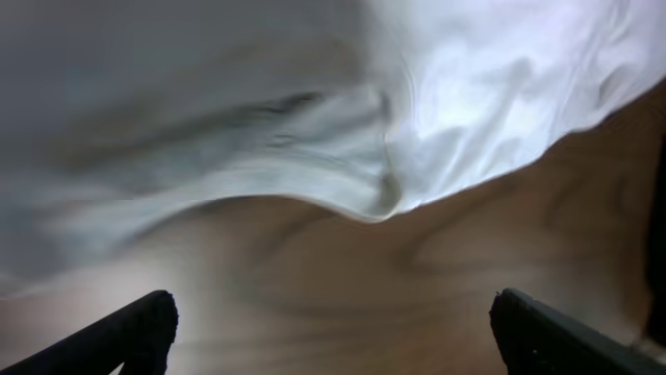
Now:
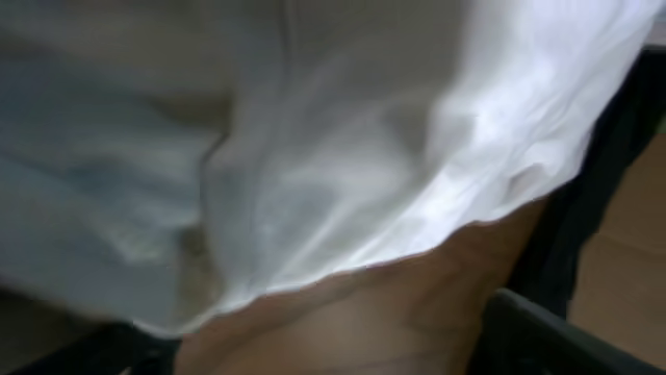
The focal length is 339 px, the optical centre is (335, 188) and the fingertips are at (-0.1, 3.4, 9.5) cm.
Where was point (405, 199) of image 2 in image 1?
[496, 126]
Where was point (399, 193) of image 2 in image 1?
[487, 125]
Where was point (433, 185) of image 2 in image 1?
[513, 111]
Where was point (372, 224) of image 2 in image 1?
[479, 148]
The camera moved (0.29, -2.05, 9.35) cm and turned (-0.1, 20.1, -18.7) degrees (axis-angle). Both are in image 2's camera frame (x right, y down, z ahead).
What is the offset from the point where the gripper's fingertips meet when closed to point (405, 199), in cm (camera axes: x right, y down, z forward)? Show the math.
Same point in image 1: (496, 126)
Lens distortion: small
With the camera's turn undone = (496, 126) rotated by (0.1, -20.1, 18.7) degrees = (378, 163)
Shift in y = 163 − 199 = -36 px
Pixels from centre = 163 − 188 = -25 px
Depth = (focal length × move down − pixels from centre × move ahead) ÷ shift = (339 × (-2.05) − (-25) × 9.35) ÷ (-36) = (-694.95 − (-233.75)) ÷ (-36) = -461.2 ÷ (-36) = 12.8 cm
Right of the camera = (x − centre x) × depth ÷ focal length = (405 − 335) × 12.8 ÷ 339 = 2.6 cm
Down from the camera = (y − centre y) × depth ÷ focal length = (199 − 188) × 12.8 ÷ 339 = 0.4 cm
From the fingertips = (right, down, depth) − fingertips = (2.6, 0.4, 12.8) − (-0.1, 3.4, 9.5) = (2.7, -3.0, 3.3) cm
Between the fingers? no
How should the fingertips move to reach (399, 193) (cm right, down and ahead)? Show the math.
Same point in image 1: (487, 125)
Lens distortion: small
With the camera's turn undone = (487, 125) rotated by (0.1, -20.1, 18.7) degrees = (372, 159)
Shift in y = 159 − 193 = -34 px
Pixels from centre = 159 − 188 = -29 px
Depth = (focal length × move down − pixels from centre × move ahead) ÷ shift = (339 × (-2.05) − (-29) × 9.35) ÷ (-34) = (-694.95 − (-271.15)) ÷ (-34) = -423.8 ÷ (-34) = 12.5 cm
Right of the camera = (x − centre x) × depth ÷ focal length = (399 − 335) × 12.5 ÷ 339 = 2.4 cm
Down from the camera = (y − centre y) × depth ÷ focal length = (193 − 188) × 12.5 ÷ 339 = 0.2 cm
From the fingertips = (right, down, depth) − fingertips = (2.4, 0.2, 12.5) − (-0.1, 3.4, 9.5) = (2.5, -3.2, 3.0) cm
Between the fingers? no
